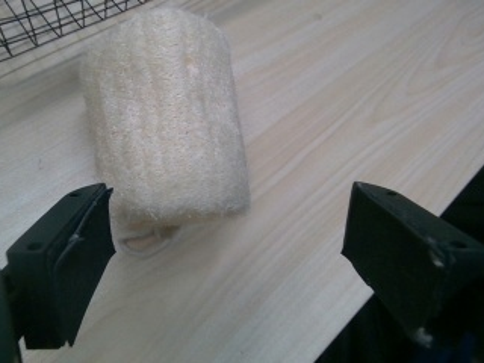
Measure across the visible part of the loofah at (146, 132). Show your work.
True size ~ 5.8 cm
Edge pixels: (94, 142), (238, 116)
Apparent size = sqrt((238 - 94)**2 + (142 - 116)**2) = 146 px
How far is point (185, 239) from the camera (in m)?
0.17
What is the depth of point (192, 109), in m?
0.12
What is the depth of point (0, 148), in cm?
15.7
